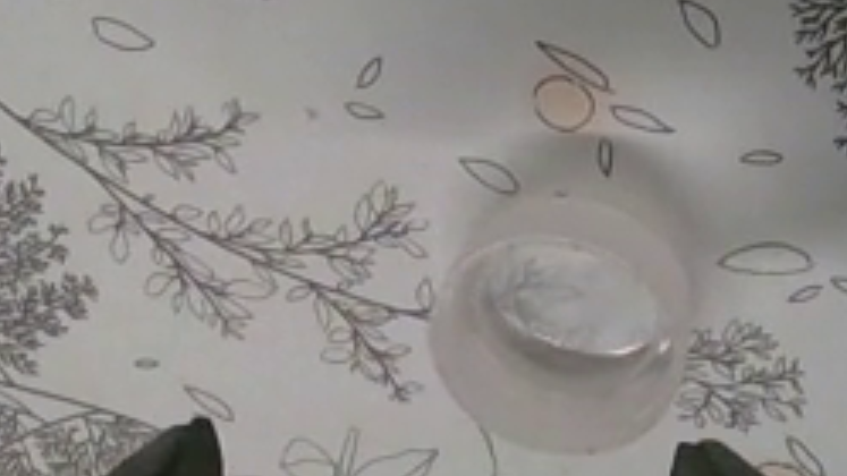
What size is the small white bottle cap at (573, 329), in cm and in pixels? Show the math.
Physical span ≈ 3.4 cm
Edges: (454, 270), (679, 382)
Span in the image = √((679 − 454)² + (382 − 270)²) = 251 px
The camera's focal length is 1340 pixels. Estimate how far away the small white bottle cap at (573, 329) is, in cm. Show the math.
Depth = focal length × physical span ÷ span in the image = 1340 × 3.4 ÷ 251 = 18.2 cm
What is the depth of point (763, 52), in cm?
15.3
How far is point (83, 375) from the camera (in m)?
0.209
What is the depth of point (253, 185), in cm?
18.1
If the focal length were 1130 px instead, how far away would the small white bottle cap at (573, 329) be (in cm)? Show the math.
Depth = focal length × physical span ÷ span in the image = 1130 × 3.4 ÷ 251 = 15.3 cm
